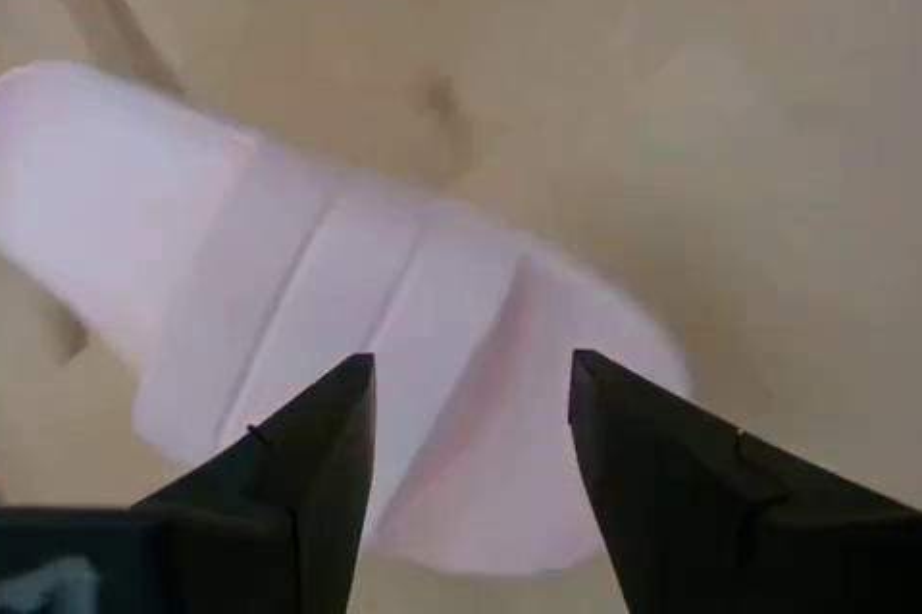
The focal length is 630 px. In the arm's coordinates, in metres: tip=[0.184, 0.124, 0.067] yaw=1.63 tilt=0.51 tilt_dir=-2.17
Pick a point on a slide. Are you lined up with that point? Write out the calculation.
Slide: pixel (332, 297)
Going straight down, the gripper lands at: (535, 337)
Error right in the image ≈ -0.046 m
Error up in the image ≈ 0.010 m
Image right, in the arm's axes = (cos(yaw), sin(yaw)) = (cos(1.63), sin(1.63)) = (-0.059, 0.998)
Image up, in the arm's axes = (-sin(yaw), cos(yaw)) = (-0.998, -0.059)
Move = error right × image right + error up × image up = -0.046 × (-0.059, 0.998) + 0.010 × (-0.998, -0.059) = (-0.007, -0.046) m
Goal = tip + move = (0.184, 0.124) + (-0.007, -0.046) = (0.177, 0.078) m
Distance to move = √((-0.007)² + (-0.046)²) = 0.047 m
Lined up (within 0.02 m)? 0.047 ≥ 0.02, so no
